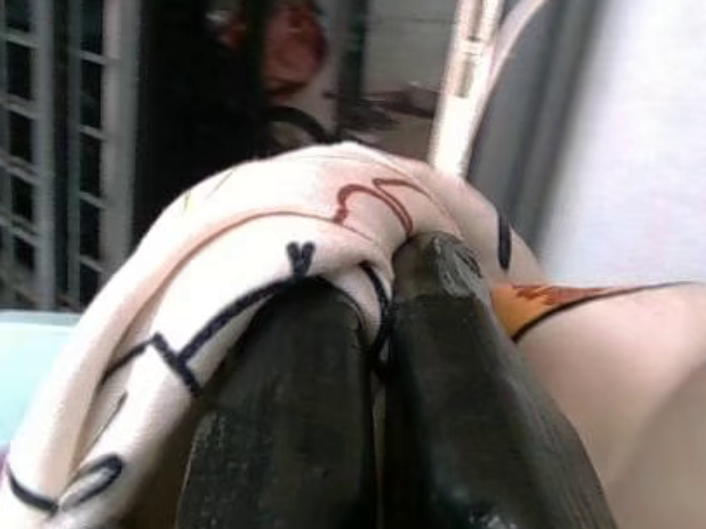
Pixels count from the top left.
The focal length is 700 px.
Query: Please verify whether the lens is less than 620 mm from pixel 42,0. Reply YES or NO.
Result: NO
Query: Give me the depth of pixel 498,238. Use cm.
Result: 12.7 cm
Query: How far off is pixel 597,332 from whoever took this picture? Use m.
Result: 0.097 m
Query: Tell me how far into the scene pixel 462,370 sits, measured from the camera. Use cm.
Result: 6.6 cm
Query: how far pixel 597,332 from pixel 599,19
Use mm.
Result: 731 mm
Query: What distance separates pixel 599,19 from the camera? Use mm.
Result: 741 mm
